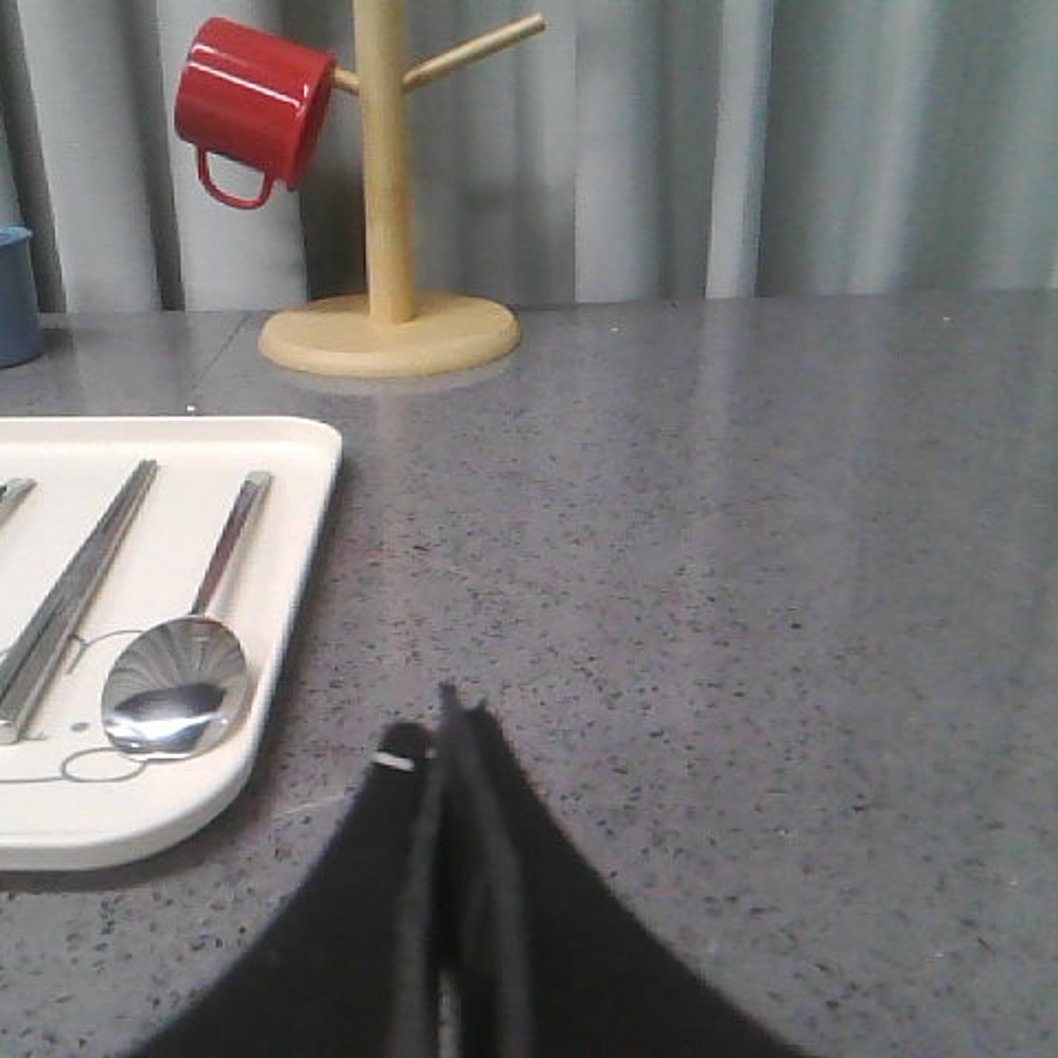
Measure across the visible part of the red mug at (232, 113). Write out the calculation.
Physical span ≈ 7.3 cm
Opposite edges: (176, 95), (315, 140)
Span in pixels = √((315 - 176)² + (140 - 95)²) = 146 px
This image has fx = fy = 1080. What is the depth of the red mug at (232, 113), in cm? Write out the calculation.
Distance from the camera = focal length · physical span / span in pixels = 1080 · 7.3 / 146 = 54.0 cm
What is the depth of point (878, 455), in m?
0.444
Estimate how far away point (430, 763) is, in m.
0.102
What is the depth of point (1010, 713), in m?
0.279
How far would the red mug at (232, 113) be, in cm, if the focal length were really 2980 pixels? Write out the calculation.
Distance from the camera = focal length · physical span / span in pixels = 2980 · 7.3 / 146 = 149.0 cm
